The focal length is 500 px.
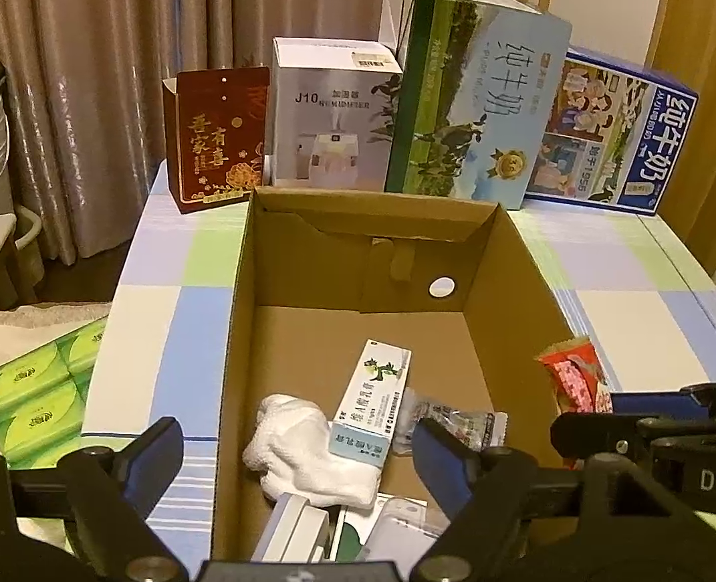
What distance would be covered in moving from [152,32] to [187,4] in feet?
0.501

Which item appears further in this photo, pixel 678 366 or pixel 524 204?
pixel 524 204

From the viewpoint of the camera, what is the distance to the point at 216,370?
0.398 meters

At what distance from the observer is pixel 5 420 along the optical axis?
49.3cm

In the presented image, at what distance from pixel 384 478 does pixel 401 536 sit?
2.62 inches

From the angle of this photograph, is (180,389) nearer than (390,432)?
No

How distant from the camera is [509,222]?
0.390 metres

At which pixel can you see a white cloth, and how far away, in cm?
[305, 457], 29.0 cm

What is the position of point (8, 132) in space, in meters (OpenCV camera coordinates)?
(-0.953, -0.454, 1.085)

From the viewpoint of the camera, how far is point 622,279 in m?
0.579

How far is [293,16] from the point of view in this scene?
48.65 inches

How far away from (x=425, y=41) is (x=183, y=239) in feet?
1.103

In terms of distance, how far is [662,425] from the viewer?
0.146 meters

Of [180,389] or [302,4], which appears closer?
[180,389]

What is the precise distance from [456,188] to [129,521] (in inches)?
23.39

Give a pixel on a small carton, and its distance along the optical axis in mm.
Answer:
(368, 400), 328 mm

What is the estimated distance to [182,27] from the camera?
3.820 feet

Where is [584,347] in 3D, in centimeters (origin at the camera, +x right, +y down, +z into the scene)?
(10.3, 2.5, 20.9)

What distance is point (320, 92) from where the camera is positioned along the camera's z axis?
1.629 feet
